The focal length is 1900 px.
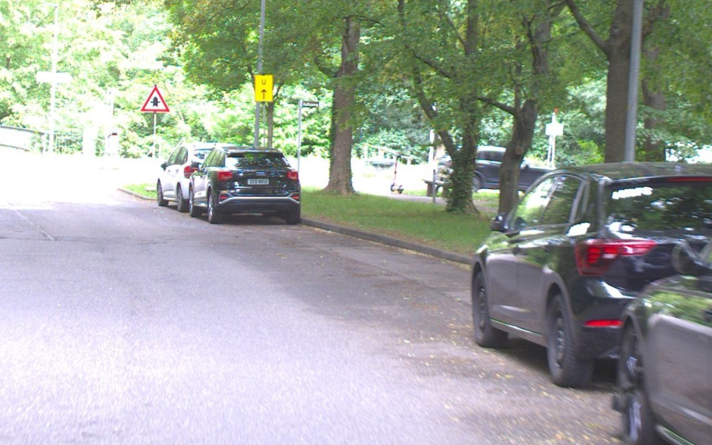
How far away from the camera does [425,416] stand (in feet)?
36.1

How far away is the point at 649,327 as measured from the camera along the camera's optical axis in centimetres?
978

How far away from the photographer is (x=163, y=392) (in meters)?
12.0

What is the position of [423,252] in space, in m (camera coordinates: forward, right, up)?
(27.54, 0.97, -0.44)

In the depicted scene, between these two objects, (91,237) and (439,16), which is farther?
(439,16)

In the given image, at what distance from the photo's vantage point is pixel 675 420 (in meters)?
9.01

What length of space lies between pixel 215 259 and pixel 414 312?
7.99 m

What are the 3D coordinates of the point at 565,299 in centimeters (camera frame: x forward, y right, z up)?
(1263, 138, -51)

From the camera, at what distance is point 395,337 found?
51.8 ft

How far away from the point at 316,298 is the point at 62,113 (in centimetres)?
6063

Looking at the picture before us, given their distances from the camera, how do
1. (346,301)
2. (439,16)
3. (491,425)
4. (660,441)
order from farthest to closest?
1. (439,16)
2. (346,301)
3. (491,425)
4. (660,441)

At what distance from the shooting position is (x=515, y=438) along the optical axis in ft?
33.8

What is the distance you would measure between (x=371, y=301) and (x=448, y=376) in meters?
5.94

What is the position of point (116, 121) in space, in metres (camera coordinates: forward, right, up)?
(76.97, -9.73, 4.06)

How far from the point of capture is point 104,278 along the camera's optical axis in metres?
22.0

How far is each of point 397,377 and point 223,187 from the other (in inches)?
945

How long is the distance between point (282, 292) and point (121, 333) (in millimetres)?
4708

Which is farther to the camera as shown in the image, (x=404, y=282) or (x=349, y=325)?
(x=404, y=282)

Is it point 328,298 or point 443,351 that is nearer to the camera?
point 443,351

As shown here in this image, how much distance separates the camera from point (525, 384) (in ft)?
41.0

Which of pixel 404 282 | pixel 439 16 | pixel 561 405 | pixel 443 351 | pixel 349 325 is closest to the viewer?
pixel 561 405

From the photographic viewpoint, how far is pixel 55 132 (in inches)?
3065

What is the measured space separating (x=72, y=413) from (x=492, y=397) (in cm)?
266
